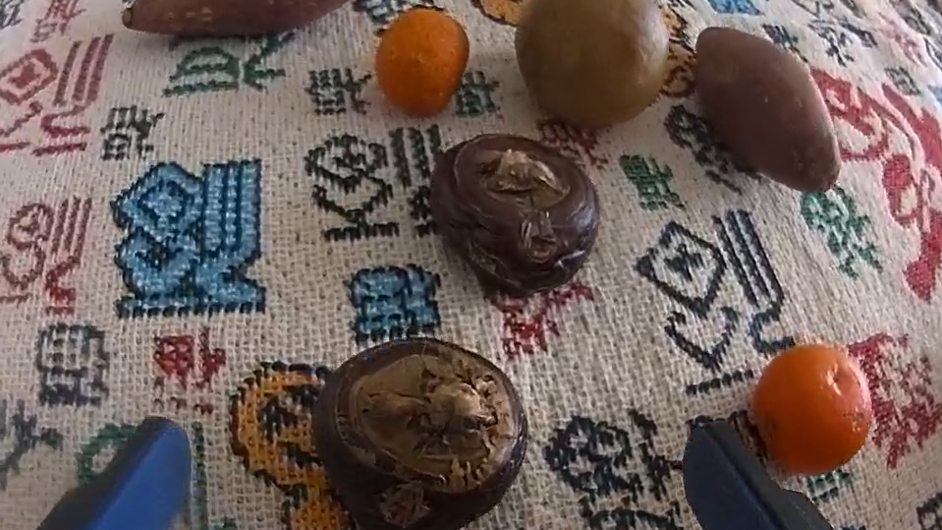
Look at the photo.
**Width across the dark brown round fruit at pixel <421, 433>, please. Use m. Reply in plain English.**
Side to side, the width of the dark brown round fruit at pixel <421, 433> is about 0.041 metres.

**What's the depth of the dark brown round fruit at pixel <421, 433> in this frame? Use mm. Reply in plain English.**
In this image, the depth of the dark brown round fruit at pixel <421, 433> is roughly 107 millimetres.

